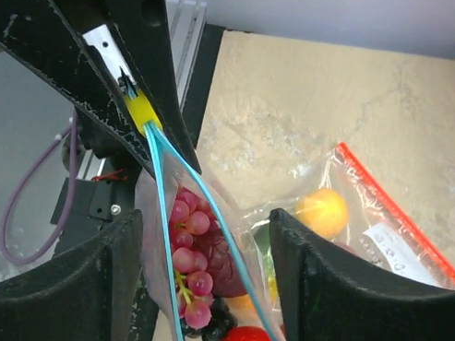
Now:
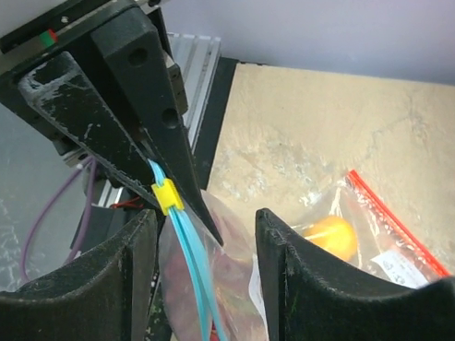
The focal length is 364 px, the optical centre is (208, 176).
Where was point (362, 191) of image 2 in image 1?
[351, 163]
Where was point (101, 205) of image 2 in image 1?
[80, 177]
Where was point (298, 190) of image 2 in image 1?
[287, 162]
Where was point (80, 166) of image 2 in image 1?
[59, 136]
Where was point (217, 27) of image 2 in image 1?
out of view
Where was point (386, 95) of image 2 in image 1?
[375, 66]
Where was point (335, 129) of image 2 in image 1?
[324, 100]
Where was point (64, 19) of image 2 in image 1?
moved
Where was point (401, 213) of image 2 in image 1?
[389, 185]
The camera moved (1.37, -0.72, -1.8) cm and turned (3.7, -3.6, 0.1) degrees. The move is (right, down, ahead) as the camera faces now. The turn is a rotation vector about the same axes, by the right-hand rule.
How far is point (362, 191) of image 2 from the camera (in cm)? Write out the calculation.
In image 1: (351, 163)
Lens distortion: small
Without the rotation = (351, 163) rotated by (-3.7, 3.6, -0.1) degrees = (378, 186)
Shift in x = 378 - 362 = 16 px
Pixels from centre = 378 - 208 = 170 px
Depth = (focal length * move right - pixels from centre * move ahead) / shift = (364 * 1.37 - 170 * (-1.8)) / 16 = (498.68 - (-306)) / 16 = 804.68 / 16 = 50.3 cm
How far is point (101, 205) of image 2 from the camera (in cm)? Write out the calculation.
In image 1: (80, 177)
Lens distortion: small
Without the rotation = (80, 177) rotated by (-3.7, 3.6, -0.1) degrees = (105, 200)
Shift in y = 200 - 205 = -5 px, too small to triangulate
Depth by eye ≈ 51.4 cm
